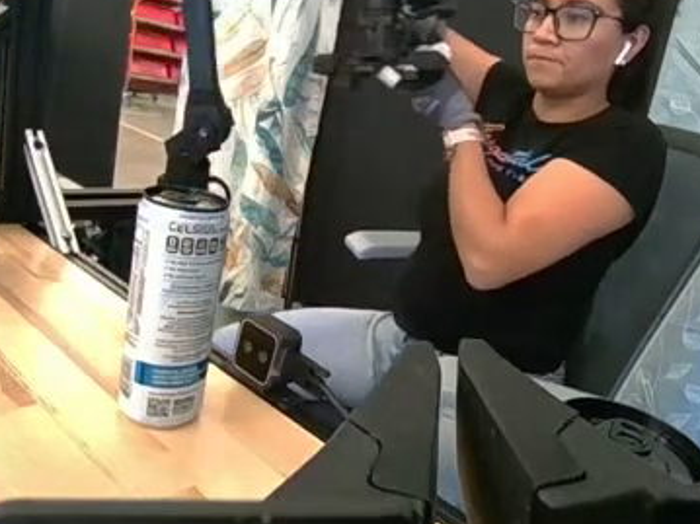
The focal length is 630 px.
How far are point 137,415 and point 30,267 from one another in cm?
28.8

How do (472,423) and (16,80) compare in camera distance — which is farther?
(16,80)

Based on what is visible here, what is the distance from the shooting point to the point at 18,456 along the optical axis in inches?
15.21

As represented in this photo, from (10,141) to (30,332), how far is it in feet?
0.935

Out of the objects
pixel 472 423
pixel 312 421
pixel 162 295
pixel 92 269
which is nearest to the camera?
pixel 472 423

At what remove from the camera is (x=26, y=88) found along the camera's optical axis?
2.276ft

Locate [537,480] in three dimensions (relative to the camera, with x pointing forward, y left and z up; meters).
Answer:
(0.061, -0.018, -0.021)

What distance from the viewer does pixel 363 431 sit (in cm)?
7.2

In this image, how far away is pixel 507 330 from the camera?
0.825m

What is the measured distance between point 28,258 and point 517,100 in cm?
60.8

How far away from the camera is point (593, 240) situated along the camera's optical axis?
2.472 feet

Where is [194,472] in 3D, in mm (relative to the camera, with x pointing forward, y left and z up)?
(405, 98, -134)

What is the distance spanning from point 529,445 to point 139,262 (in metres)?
0.379

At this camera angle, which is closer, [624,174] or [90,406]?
[90,406]

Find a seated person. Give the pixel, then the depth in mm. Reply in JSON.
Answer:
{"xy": [539, 201], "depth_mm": 728}

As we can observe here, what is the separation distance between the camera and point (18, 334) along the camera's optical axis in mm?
522

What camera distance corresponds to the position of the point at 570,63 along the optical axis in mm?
737

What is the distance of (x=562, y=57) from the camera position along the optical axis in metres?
0.736
